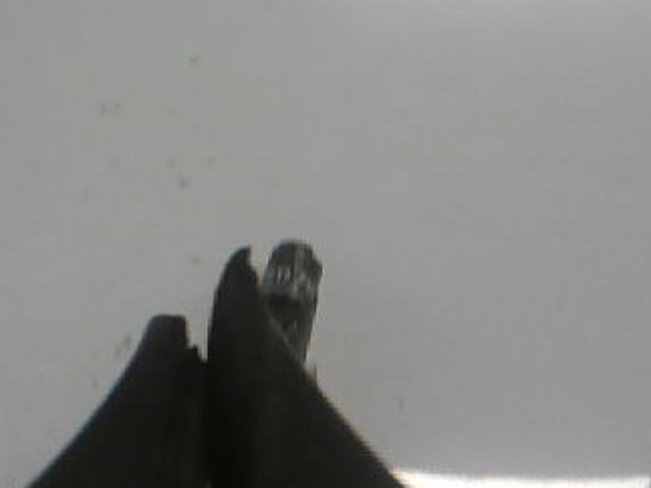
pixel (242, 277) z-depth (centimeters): 12
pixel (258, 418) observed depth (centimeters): 9
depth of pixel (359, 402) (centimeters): 37
